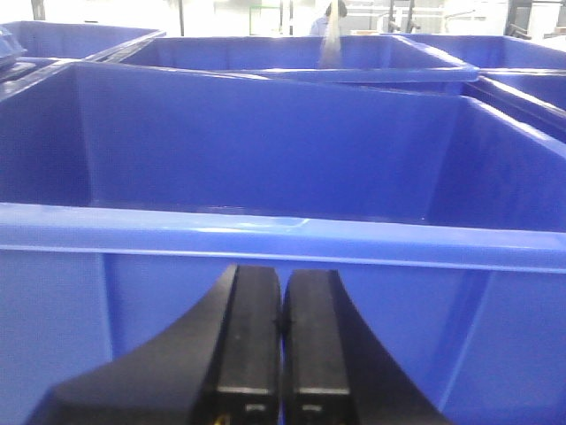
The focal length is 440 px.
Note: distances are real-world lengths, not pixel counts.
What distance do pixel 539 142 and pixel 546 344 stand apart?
17.7 cm

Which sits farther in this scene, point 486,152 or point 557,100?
point 557,100

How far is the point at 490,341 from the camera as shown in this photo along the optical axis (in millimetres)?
255

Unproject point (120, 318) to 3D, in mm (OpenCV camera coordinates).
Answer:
(-80, 66, 231)

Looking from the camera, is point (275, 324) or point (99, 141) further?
point (99, 141)

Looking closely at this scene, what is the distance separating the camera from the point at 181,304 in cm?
23.1

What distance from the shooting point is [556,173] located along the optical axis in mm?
337

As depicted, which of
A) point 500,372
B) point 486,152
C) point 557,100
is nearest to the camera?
point 500,372

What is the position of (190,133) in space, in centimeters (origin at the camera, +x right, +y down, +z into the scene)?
(-9.7, -7.1, 51.5)

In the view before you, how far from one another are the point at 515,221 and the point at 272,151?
26.8 cm

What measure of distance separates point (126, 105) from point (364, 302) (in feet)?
1.246

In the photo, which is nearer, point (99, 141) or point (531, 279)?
point (531, 279)

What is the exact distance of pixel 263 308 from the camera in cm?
9.6

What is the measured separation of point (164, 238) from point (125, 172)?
0.358m

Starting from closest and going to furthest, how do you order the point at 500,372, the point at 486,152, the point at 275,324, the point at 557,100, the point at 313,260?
the point at 275,324 < the point at 313,260 < the point at 500,372 < the point at 486,152 < the point at 557,100

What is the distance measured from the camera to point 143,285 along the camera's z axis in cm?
21.7

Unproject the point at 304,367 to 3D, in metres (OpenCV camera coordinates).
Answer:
(0.006, 0.030, 0.076)

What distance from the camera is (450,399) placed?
277mm

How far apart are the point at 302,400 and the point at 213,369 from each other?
1.5 centimetres

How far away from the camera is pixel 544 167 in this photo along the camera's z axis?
13.89 inches

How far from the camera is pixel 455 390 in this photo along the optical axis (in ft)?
0.897

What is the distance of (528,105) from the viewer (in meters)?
0.463

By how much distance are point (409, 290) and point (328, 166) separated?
31.8 cm
